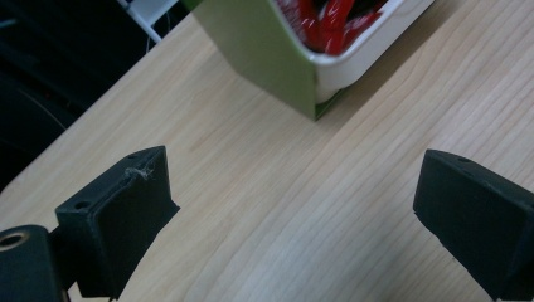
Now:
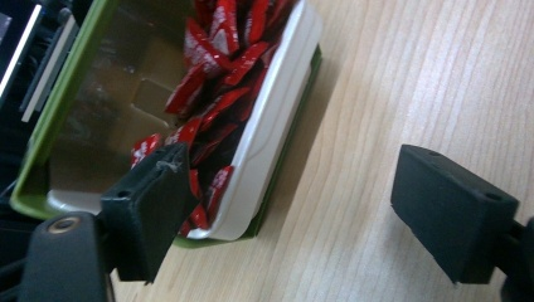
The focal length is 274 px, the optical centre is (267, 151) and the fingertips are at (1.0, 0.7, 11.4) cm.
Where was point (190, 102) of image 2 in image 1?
out of view
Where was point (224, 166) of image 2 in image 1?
[371, 12]
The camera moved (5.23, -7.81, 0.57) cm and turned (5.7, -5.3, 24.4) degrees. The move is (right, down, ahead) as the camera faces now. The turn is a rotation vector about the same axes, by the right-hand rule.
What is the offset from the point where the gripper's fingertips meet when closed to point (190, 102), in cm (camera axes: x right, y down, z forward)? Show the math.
Match in image 1: out of view, so can't triangulate
Estimated depth ≈ 13.2 cm
Right of the camera = (x - centre x) · depth / focal length = (190 - 267) · 13.2 / 274 = -3.7 cm
Down from the camera = (y - centre y) · depth / focal length = (102 - 151) · 13.2 / 274 = -2.4 cm
From the fingertips = (right, down, depth) - fingertips = (-3.7, -2.4, 13.2) - (1.0, 0.7, 11.4) = (-4.7, -3.1, 1.8) cm
Between the fingers? no
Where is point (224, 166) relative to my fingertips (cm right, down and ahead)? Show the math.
Match in image 1: (371, 12)
Lens distortion: small
Corrected for the turn = (371, 12) rotated by (-5.7, 5.3, -24.4) degrees = (333, 6)
Disparity in y = 6 - 166 = -160 px
Pixels from centre = 6 - 151 = -145 px
Depth = (focal length · move down - pixels from centre · move ahead) / disparity = (274 · (-7.81) - (-145) · 0.57) / (-160) = (-2139.94 - (-82.65)) / (-160) = -2057.29 / (-160) = 12.9 cm
Right of the camera = (x - centre x) · depth / focal length = (224 - 267) · 12.9 / 274 = -2.0 cm
Down from the camera = (y - centre y) · depth / focal length = (166 - 151) · 12.9 / 274 = 0.7 cm
From the fingertips = (right, down, depth) - fingertips = (-2.0, 0.7, 12.9) - (1.0, 0.7, 11.4) = (-3.0, 0.0, 1.5) cm
Between the fingers? maybe
